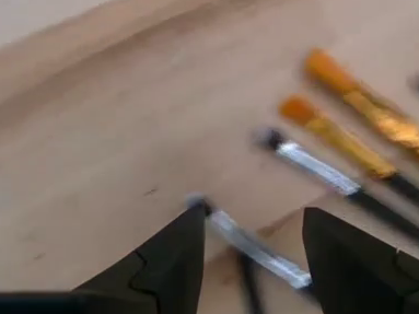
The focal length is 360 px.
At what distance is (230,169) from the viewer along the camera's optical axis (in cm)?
12.9

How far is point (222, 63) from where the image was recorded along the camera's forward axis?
0.130 metres

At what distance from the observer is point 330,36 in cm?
13.6

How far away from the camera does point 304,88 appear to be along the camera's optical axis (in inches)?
5.23

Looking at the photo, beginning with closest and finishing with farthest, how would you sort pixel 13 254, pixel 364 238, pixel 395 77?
1. pixel 364 238
2. pixel 13 254
3. pixel 395 77

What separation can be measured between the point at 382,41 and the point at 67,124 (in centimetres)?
12.4

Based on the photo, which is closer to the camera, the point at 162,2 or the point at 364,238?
the point at 364,238

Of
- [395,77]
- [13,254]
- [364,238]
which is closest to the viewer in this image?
[364,238]

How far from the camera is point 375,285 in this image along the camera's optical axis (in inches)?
2.47

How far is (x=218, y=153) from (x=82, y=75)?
0.054 m

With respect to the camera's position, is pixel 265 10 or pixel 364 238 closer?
pixel 364 238

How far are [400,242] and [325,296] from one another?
2.72 inches

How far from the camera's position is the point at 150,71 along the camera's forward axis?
0.414 feet

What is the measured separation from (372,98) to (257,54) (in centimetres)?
4.9

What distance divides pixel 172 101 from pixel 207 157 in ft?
0.078

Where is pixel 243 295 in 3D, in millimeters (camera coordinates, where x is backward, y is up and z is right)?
(-127, -50, 12)

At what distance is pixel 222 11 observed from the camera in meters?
0.130

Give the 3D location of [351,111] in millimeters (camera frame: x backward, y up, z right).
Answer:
(-135, 17, 55)

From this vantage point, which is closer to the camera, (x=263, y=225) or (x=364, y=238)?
(x=364, y=238)

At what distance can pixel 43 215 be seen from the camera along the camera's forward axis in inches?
4.72

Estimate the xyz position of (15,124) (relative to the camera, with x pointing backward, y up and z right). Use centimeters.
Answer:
(-12.0, 1.1, -6.4)

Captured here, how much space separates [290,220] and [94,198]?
0.232 feet

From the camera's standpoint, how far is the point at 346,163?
134mm
